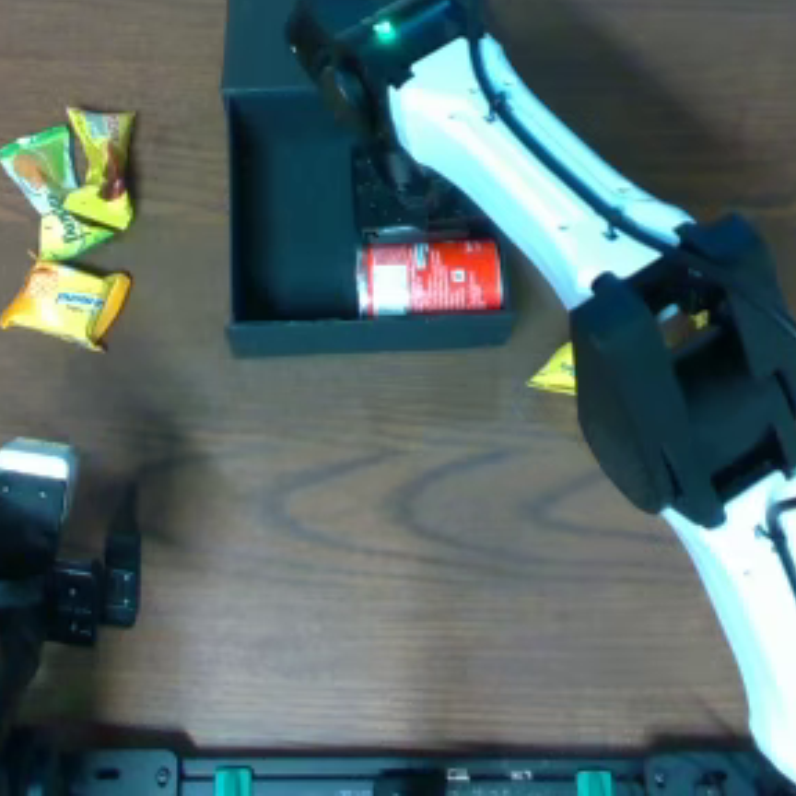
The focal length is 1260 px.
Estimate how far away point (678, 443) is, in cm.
57.1
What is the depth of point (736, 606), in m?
0.626
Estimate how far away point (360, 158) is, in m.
0.855
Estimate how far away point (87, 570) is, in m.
0.714
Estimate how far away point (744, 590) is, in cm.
61.3
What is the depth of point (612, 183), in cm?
58.7
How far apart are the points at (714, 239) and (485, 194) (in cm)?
12.7
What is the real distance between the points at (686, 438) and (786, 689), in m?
0.166
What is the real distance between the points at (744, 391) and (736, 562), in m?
0.088
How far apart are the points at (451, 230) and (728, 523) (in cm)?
31.7
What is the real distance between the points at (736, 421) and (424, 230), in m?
0.309
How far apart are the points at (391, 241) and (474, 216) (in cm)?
6.1
